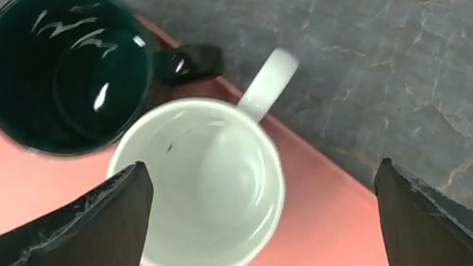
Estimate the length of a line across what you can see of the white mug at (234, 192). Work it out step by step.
Real size ~ 8.0 cm
Edge pixels: (189, 99), (261, 247)
Size in pixels = sqrt((261 - 189)**2 + (247 - 99)**2) = 165 px
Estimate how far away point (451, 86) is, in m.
0.34
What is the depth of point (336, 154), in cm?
33.6
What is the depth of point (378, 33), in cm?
33.9
